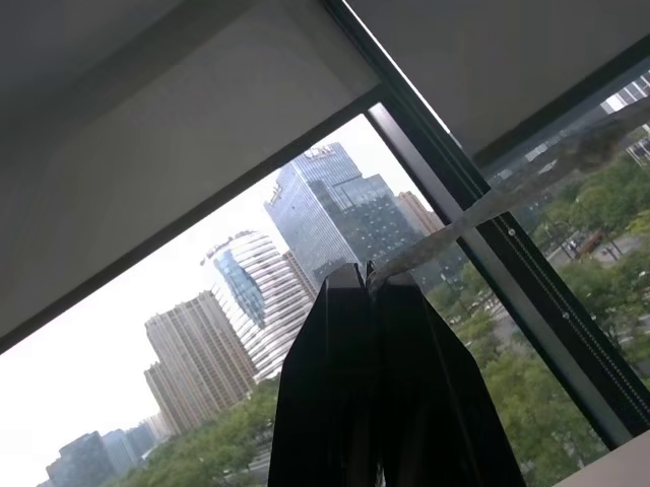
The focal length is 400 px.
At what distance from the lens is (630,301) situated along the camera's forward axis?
88.8 centimetres

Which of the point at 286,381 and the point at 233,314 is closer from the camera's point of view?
the point at 286,381

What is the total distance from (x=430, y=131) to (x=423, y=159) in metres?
0.063

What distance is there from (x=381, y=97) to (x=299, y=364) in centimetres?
90.8

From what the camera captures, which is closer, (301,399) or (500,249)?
(301,399)

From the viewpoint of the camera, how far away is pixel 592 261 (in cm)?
90.8

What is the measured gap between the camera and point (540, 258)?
888mm

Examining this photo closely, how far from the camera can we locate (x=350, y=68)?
89.8 centimetres

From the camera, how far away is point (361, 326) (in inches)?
2.84

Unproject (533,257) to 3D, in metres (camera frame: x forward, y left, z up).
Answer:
(0.888, -0.466, -0.025)

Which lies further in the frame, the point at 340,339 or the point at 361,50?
the point at 361,50

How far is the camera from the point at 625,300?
88.7 centimetres

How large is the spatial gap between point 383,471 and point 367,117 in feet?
3.010

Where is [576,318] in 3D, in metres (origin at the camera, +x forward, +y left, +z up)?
(0.859, -0.546, -0.157)

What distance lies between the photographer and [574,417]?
0.894 m

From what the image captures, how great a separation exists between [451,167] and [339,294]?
33.42 inches

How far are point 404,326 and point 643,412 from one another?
1.035 meters

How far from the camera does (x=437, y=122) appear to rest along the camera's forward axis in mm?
874

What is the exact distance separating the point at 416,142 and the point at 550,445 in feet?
2.507

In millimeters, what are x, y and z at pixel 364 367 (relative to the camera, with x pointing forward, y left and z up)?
(66, -6, -20)

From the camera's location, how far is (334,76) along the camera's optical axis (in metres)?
0.900
